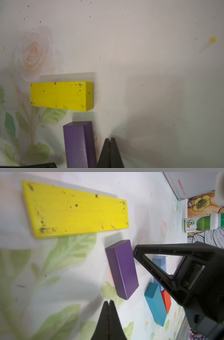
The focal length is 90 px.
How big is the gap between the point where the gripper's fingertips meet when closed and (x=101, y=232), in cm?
7.2

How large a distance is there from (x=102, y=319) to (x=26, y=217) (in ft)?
0.28

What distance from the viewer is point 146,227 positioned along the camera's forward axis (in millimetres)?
168

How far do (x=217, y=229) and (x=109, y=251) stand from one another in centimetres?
55.7

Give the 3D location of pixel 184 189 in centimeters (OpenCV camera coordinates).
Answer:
(19.6, -16.9, 25.4)

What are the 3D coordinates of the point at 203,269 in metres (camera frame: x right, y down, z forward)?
(0.093, 0.013, 0.099)

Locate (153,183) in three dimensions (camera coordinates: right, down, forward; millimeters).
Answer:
(79, -132, 181)

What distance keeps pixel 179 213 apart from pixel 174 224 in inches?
3.02

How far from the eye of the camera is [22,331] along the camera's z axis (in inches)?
2.37

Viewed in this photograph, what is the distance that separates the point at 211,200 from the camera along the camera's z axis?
413mm

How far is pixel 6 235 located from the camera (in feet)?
0.17

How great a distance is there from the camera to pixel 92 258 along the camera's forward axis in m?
0.09

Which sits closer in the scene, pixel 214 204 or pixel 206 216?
pixel 206 216

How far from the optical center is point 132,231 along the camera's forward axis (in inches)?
5.44

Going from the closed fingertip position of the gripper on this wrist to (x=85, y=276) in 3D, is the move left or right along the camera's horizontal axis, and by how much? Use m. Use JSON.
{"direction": "left", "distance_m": 0.023}

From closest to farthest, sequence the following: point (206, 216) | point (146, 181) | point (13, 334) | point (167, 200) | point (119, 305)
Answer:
point (13, 334) → point (119, 305) → point (146, 181) → point (167, 200) → point (206, 216)

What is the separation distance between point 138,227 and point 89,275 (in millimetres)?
106

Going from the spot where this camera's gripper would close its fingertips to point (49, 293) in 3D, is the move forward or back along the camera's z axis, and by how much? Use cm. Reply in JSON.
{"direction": "back", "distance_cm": 2.7}

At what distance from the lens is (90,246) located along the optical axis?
9.2cm

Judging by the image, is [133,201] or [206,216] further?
[206,216]

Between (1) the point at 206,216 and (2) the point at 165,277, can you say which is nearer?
(2) the point at 165,277

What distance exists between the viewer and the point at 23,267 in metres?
0.06

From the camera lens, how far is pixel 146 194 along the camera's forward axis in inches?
6.46

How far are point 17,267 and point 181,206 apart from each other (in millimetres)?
454

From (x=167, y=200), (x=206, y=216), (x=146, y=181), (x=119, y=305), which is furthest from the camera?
(x=206, y=216)

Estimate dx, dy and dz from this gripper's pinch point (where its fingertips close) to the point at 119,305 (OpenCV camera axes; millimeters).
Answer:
(11, 12, 28)

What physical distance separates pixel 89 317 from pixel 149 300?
117 millimetres
